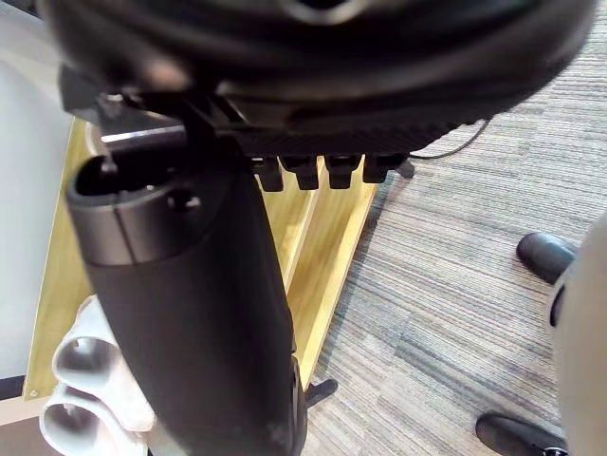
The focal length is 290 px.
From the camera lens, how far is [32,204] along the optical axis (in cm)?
36.3

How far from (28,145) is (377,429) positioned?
77.1 centimetres

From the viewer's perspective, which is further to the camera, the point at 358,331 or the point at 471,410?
the point at 358,331

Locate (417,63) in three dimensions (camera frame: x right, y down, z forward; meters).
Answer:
(0.016, -0.025, 0.042)

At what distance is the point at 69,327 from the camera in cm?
41.7

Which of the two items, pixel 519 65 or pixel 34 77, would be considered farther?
pixel 34 77

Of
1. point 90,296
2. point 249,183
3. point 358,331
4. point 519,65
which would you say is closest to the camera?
point 519,65

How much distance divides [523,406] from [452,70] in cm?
63.0

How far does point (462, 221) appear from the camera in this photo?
1.817ft

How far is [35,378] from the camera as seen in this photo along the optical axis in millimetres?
400

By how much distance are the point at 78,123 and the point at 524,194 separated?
68.8cm

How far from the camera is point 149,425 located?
314 mm

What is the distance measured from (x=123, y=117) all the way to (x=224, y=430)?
0.070 m

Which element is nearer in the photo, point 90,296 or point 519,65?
point 519,65

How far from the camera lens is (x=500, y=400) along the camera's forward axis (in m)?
0.491

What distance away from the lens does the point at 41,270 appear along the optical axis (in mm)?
388

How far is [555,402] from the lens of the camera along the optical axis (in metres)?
0.448

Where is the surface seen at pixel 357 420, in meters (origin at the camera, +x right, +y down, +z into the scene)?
(0.104, 0.423, 0.637)

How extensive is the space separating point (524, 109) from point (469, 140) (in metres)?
0.097

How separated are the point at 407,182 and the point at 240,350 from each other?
24.53 inches

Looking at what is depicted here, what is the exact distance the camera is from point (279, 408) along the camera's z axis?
0.238 ft

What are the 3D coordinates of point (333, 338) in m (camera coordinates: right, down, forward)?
(0.055, 0.261, 0.693)

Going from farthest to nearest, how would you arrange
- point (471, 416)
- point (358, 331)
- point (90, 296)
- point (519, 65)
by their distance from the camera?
1. point (358, 331)
2. point (471, 416)
3. point (90, 296)
4. point (519, 65)
